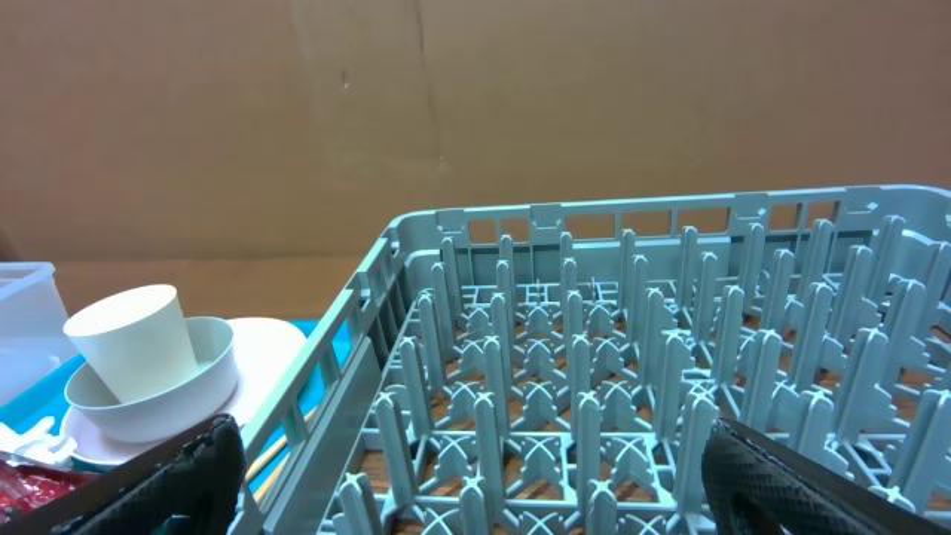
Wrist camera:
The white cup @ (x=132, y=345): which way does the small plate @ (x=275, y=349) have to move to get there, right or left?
Left
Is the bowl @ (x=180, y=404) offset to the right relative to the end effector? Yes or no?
No
